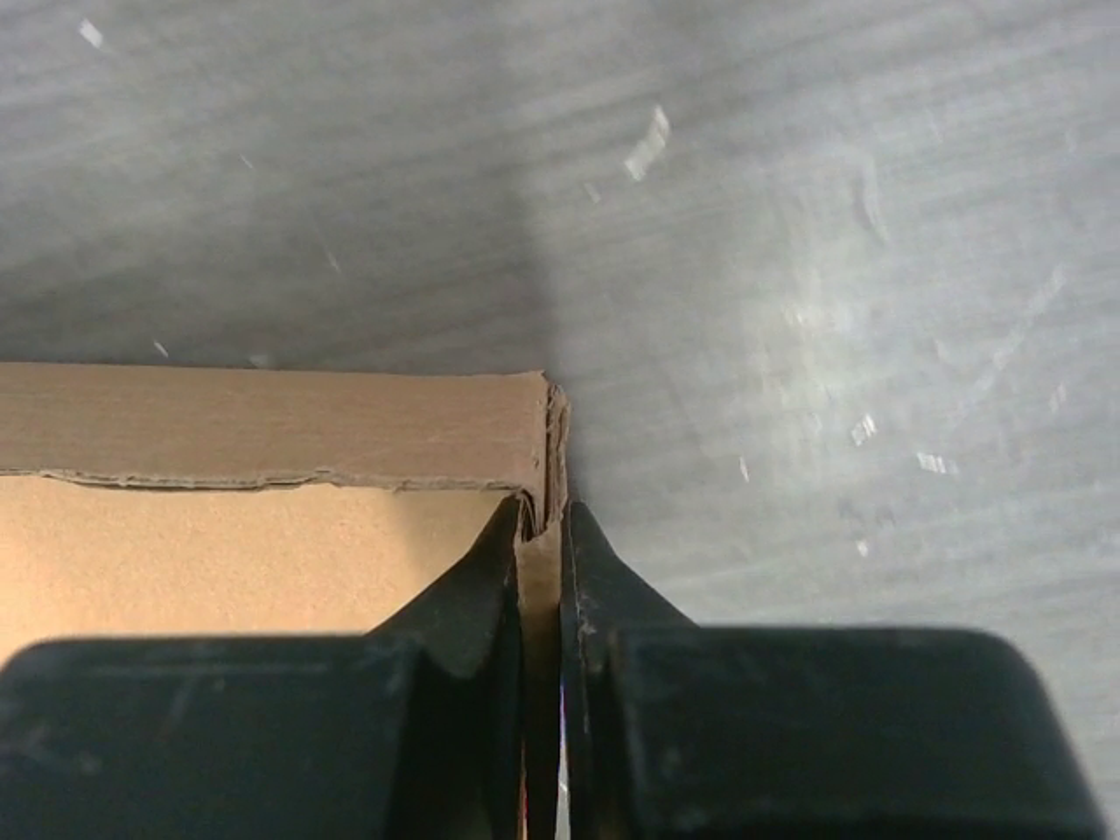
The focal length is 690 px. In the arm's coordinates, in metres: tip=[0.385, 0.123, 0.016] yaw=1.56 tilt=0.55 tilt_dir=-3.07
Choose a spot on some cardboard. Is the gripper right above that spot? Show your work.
Cardboard: at (181, 499)
Spot straight below the gripper: (540, 510)
Gap right in the picture ≈ -0.079 m
Gap up in the picture ≈ 0.001 m
Picture right, in the arm's axes = (cos(yaw), sin(yaw)) = (cos(1.56), sin(1.56)) = (0.011, 1.000)
Picture up, in the arm's axes = (-sin(yaw), cos(yaw)) = (-1.000, 0.011)
Move = gap right · picture right + gap up · picture up = -0.079 · (0.011, 1.000) + 0.001 · (-1.000, 0.011) = (-0.002, -0.079) m
New position = tip + move = (0.385, 0.123) + (-0.002, -0.079) = (0.383, 0.044) m
Distance to move = √((-0.002)² + (-0.079)²) = 0.079 m
Lined up (within 0.02 m)? 0.079 ≥ 0.02, so no
